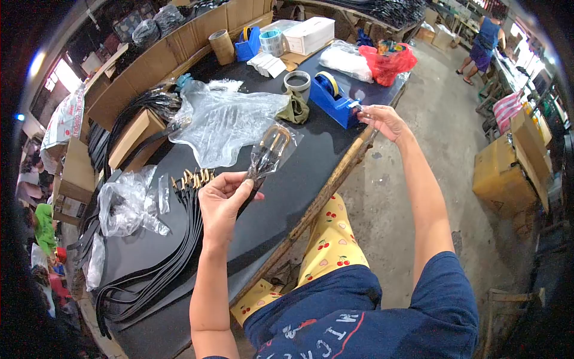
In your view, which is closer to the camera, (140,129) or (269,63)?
(140,129)

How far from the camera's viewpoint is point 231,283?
350 mm

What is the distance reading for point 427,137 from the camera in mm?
1214

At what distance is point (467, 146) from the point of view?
4.010 ft

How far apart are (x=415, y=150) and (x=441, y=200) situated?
0.124m

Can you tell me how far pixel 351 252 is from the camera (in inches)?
17.38

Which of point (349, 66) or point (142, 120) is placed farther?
point (349, 66)

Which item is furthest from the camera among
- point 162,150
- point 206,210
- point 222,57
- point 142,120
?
point 222,57

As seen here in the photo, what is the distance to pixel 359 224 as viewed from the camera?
1.093m

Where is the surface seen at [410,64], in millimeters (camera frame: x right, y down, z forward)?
(350, -350, 408)

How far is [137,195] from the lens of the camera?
41.0 centimetres

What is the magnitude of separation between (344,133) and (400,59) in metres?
0.302

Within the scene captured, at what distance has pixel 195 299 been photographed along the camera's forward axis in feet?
0.752

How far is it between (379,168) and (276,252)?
1059 millimetres

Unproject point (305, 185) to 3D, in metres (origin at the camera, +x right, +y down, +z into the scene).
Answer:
(0.018, 0.018, 0.424)

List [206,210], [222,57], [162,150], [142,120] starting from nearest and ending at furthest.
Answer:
[206,210] → [142,120] → [162,150] → [222,57]

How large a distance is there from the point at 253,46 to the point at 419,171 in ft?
2.430

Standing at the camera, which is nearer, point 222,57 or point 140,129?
point 140,129

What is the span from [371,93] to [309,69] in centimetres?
23.0

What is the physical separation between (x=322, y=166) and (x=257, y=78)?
42.0cm

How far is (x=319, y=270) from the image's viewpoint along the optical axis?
0.427 meters

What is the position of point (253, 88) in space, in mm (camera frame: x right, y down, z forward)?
(-157, -319, 592)

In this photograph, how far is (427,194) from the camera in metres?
0.300
